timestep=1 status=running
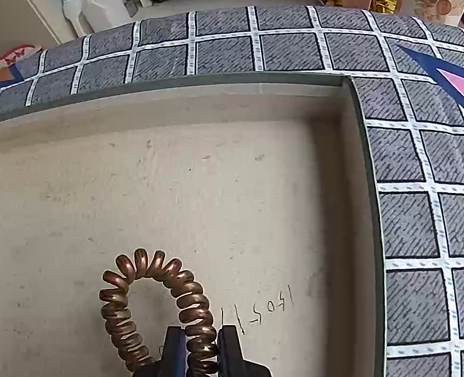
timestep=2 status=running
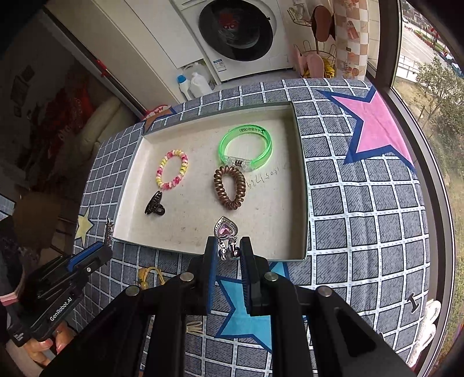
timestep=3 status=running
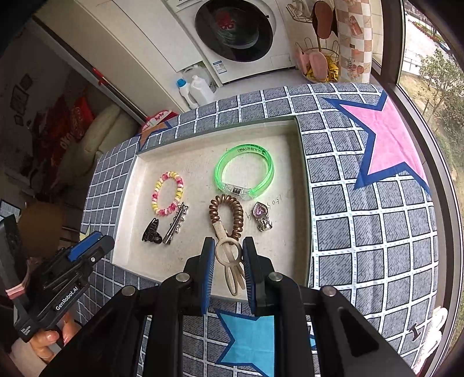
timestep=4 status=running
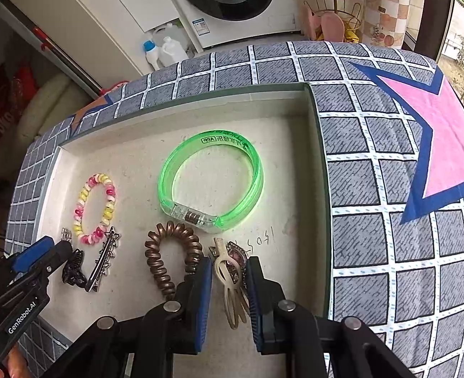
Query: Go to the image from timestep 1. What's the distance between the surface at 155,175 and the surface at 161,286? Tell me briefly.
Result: Looks like 5.9 cm.
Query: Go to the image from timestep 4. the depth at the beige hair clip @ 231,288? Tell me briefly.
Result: I'd estimate 11.7 cm.
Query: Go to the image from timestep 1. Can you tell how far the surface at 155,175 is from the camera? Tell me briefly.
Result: Its depth is about 17.7 cm.
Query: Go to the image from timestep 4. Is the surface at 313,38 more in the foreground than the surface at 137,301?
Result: No.
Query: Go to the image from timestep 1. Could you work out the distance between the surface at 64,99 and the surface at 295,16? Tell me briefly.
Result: The distance is about 16.4 cm.
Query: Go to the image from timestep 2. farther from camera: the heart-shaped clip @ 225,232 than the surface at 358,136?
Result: No.
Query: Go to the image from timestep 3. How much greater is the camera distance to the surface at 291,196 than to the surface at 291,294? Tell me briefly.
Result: The gap is 13.8 cm.
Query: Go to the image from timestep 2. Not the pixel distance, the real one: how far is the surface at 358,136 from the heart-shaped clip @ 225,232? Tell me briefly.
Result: Roughly 23.4 cm in a straight line.
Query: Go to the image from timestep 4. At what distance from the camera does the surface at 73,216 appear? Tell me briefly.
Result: It's 18.8 cm away.
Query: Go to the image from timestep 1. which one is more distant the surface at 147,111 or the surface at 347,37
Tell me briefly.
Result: My answer is the surface at 347,37.
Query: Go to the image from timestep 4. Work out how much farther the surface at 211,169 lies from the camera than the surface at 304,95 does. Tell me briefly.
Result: The surface at 211,169 is 2.5 cm farther back.
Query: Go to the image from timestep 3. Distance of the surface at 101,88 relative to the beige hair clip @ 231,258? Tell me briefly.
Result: Best guess: 134.8 cm.
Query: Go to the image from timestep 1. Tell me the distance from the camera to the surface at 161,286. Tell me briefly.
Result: The depth is 15.0 cm.
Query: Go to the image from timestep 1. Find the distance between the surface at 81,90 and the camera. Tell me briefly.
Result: The camera is 22.0 cm from the surface at 81,90.
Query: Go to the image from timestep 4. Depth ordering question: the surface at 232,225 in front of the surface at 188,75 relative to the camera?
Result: Yes.
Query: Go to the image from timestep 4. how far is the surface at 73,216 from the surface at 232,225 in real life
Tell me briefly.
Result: Somewhere around 17.3 cm.
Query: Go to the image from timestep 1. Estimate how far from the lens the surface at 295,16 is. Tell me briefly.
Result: Roughly 22.3 cm from the viewpoint.
